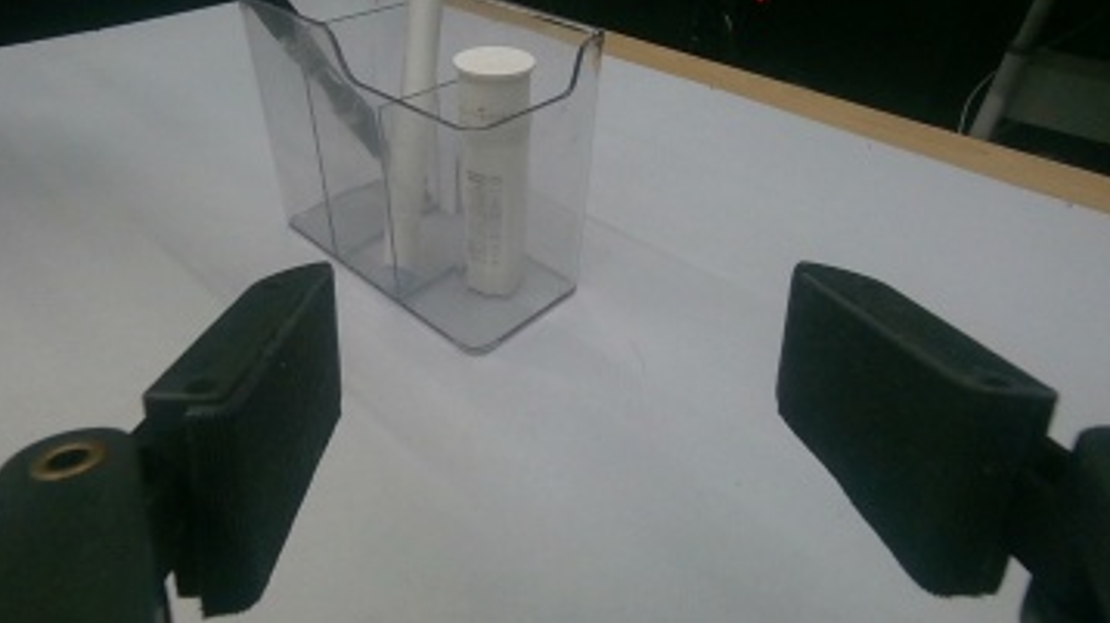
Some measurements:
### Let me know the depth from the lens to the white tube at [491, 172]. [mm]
Its depth is about 199 mm.

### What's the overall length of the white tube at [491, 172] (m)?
Looks like 0.086 m.

